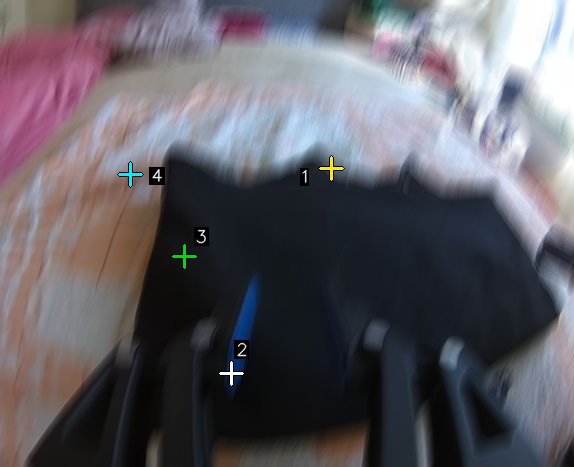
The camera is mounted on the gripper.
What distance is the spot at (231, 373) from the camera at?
68 mm

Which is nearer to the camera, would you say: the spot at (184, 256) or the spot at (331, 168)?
the spot at (184, 256)

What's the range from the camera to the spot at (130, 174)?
225 mm

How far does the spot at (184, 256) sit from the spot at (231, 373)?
100 mm

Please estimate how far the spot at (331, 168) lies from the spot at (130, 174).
217 mm

